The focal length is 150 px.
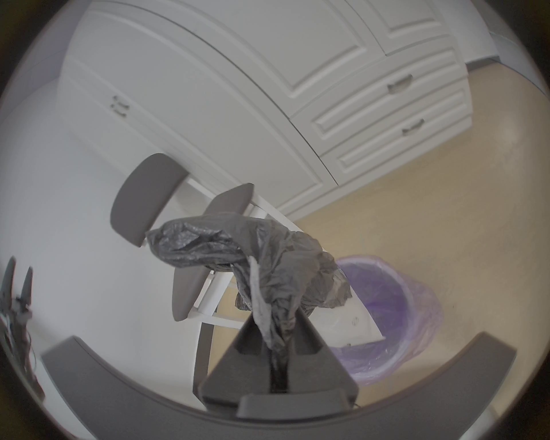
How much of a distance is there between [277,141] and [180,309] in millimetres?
591

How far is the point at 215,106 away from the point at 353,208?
26.90 inches

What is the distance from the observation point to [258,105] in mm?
411

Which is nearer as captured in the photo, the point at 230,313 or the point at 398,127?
the point at 398,127

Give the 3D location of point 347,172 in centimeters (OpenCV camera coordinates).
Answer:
(31.2, -20.7, 58.1)

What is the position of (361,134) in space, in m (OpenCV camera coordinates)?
(0.319, -0.316, 0.450)

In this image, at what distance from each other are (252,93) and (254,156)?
234 millimetres

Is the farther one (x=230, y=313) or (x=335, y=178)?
(x=230, y=313)

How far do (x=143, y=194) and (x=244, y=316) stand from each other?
78.3 cm

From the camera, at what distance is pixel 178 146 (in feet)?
1.693

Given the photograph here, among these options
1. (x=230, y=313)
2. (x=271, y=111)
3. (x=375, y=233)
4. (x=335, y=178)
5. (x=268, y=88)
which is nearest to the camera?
(x=268, y=88)

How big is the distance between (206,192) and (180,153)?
21.0 cm

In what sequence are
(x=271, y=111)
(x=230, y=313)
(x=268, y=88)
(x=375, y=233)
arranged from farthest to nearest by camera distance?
(x=230, y=313) → (x=375, y=233) → (x=271, y=111) → (x=268, y=88)

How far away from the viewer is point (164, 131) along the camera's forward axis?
0.458m

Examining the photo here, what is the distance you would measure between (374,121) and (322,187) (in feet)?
1.137

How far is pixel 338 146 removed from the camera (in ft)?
1.644

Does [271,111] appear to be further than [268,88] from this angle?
Yes

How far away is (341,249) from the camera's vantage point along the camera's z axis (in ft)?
1.837

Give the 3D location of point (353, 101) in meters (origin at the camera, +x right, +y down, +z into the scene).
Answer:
(0.254, -0.386, 0.367)

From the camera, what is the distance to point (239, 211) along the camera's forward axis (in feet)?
1.112

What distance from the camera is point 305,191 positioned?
2.229 feet

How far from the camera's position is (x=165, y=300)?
71.0 cm

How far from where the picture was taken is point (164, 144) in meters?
0.503
